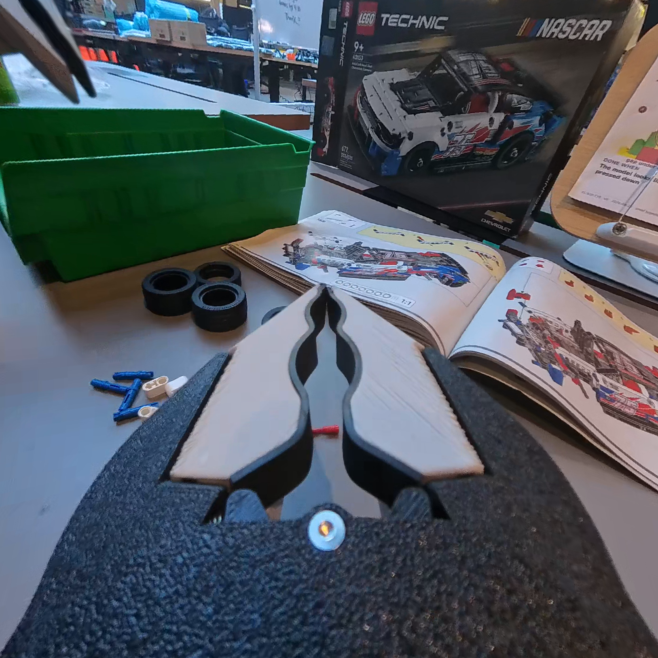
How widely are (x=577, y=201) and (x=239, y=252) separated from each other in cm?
38.6

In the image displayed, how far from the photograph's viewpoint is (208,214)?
0.34 metres

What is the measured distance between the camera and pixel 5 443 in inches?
7.06

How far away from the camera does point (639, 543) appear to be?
177 mm

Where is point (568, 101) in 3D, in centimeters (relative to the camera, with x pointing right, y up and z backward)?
(28.5, 27.3, -38.2)

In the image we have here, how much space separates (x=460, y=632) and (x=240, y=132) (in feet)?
1.81

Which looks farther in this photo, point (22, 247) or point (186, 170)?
point (186, 170)

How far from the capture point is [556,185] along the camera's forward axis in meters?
0.38

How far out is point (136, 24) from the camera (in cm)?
299.3

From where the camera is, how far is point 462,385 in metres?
0.09

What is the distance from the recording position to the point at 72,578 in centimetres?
5.0

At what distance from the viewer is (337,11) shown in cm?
53.6

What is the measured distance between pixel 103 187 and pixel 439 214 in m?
0.47

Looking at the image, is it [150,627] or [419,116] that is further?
[419,116]

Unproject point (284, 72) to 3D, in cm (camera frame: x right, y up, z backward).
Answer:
(-59.4, 335.7, -417.3)

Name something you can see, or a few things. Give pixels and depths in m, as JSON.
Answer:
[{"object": "open instruction booklet", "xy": [424, 291], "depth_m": 0.279}, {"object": "instruction sheet", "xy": [647, 136], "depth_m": 0.337}, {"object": "green bin", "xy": [143, 203], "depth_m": 0.288}, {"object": "small red pin", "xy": [326, 430], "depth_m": 0.203}]

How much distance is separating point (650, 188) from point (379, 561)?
47.3 cm

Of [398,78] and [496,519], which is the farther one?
[398,78]
